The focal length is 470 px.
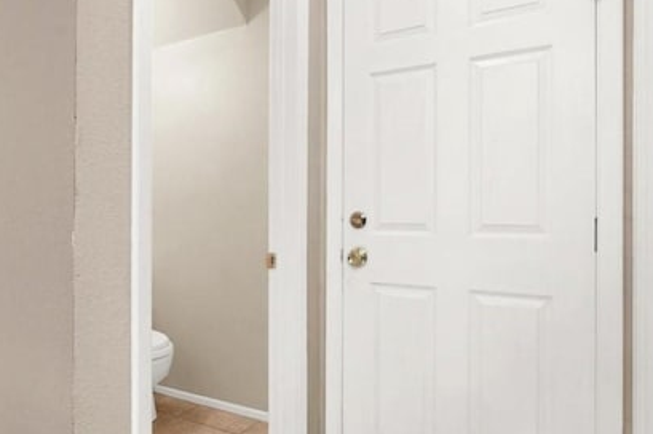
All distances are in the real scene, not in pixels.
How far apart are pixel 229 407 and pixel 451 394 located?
1.46m

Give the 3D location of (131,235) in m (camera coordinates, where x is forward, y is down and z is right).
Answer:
(0.98, 0.04, -0.43)

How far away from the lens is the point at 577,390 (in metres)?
1.50

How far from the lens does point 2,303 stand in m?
0.94

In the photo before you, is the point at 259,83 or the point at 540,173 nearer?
the point at 540,173

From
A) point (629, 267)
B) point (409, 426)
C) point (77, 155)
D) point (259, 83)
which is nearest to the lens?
point (77, 155)

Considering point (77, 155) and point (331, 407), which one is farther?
point (331, 407)

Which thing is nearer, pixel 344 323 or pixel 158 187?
pixel 344 323

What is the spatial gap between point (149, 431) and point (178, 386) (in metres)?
1.92

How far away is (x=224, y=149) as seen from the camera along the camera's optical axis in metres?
2.65

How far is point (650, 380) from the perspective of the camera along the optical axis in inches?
51.4

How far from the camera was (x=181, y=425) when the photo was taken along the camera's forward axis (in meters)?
2.41

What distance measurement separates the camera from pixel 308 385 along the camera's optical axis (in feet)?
5.84

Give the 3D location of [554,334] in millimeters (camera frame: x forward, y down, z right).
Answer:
(1529, 362, 690)

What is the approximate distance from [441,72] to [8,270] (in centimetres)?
143

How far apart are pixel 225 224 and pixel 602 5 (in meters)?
1.92

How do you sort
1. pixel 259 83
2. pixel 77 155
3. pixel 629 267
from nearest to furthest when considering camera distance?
pixel 77 155 < pixel 629 267 < pixel 259 83

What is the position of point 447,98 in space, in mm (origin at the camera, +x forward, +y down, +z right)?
(1661, -401, 401)

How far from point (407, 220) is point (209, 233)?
1.38 metres

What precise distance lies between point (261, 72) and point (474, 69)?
1.28m

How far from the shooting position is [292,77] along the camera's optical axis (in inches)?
67.5

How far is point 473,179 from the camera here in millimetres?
1629

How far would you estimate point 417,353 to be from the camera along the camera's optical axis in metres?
1.70
